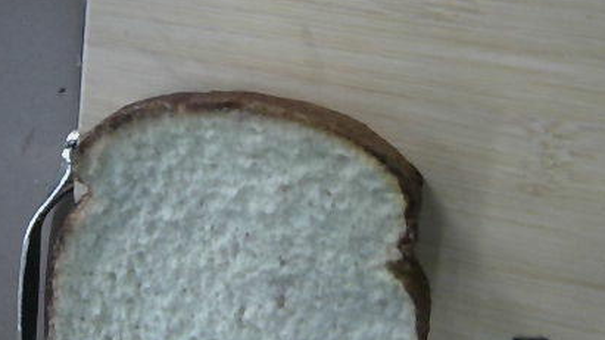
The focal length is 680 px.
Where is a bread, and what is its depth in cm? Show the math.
Location: (236, 271)
Edges: (49, 277), (424, 277)
Size in pixels = 424 - 49 = 375 px
Physical size ≈ 10.0 cm
Distance from the camera = focal length × physical size / size in pixels = 680 × 10.0 / 375 = 18.1 cm
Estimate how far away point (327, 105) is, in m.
0.174
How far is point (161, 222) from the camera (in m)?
0.179
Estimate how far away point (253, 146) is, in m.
0.167
